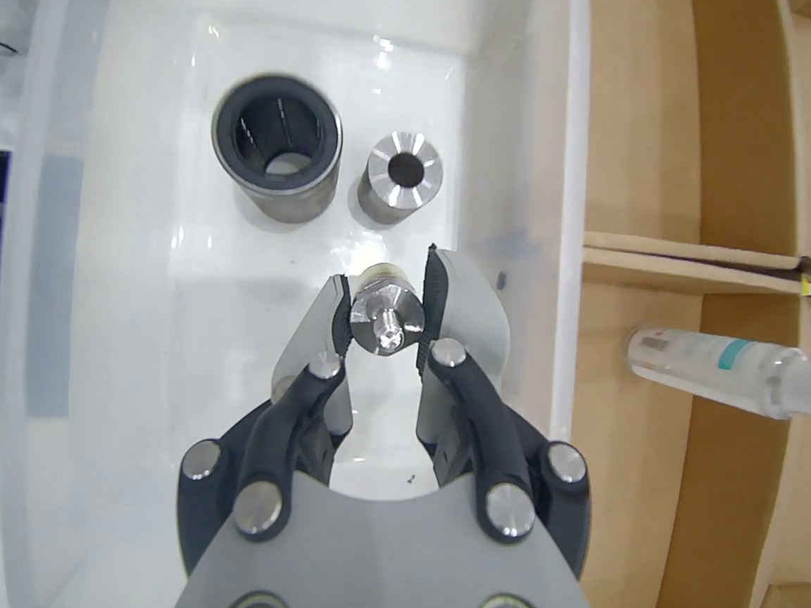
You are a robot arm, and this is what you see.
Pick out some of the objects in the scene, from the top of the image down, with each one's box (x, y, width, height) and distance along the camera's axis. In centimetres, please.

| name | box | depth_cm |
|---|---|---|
| silver metal cylinder | [212, 74, 131, 149] | 17.4 |
| silver metal cylinder | [358, 131, 85, 93] | 17.1 |

